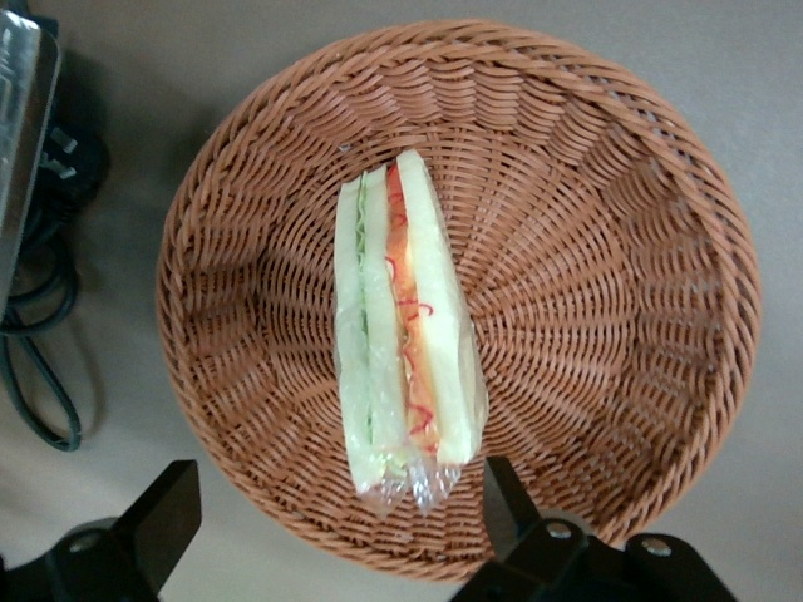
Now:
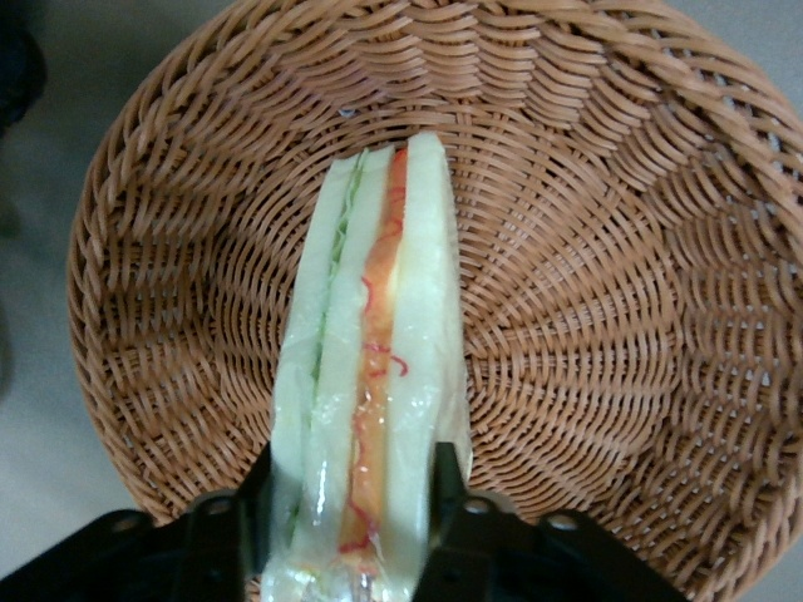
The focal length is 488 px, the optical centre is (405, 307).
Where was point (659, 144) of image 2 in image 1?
[578, 131]
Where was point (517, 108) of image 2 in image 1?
[471, 121]
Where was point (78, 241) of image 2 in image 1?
[162, 278]
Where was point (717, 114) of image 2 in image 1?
[605, 104]
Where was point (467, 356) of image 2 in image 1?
[469, 314]
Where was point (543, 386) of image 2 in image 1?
[532, 330]
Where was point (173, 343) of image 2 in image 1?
[238, 349]
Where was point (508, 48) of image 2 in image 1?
[454, 82]
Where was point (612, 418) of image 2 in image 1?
[592, 346]
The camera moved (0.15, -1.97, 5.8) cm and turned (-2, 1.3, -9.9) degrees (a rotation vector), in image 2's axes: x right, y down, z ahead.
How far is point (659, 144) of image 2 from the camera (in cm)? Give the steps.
Same point in image 1: (578, 131)
Lens distortion: small
Corrected for the turn = (578, 131) rotated by (2, -1.3, 9.9) degrees = (597, 145)
Disparity in x = 597 - 659 = -62 px
Pixels from centre = 597 - 405 = 192 px
Depth = (focal length × move right - pixels from centre × move ahead) / disparity = (488 × 0.15 - 192 × 5.8) / (-62) = (73.2 - 1113.6) / (-62) = -1040.4 / (-62) = 16.8 cm
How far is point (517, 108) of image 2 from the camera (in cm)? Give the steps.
Same point in image 1: (471, 121)
Lens distortion: small
Corrected for the turn = (471, 121) rotated by (2, -1.3, 9.9) degrees = (493, 115)
Disparity in x = 493 - 517 = -24 px
Pixels from centre = 493 - 405 = 88 px
Depth = (focal length × move right - pixels from centre × move ahead) / disparity = (488 × 0.15 - 88 × 5.8) / (-24) = (73.2 - 510.4) / (-24) = -437.2 / (-24) = 18.2 cm
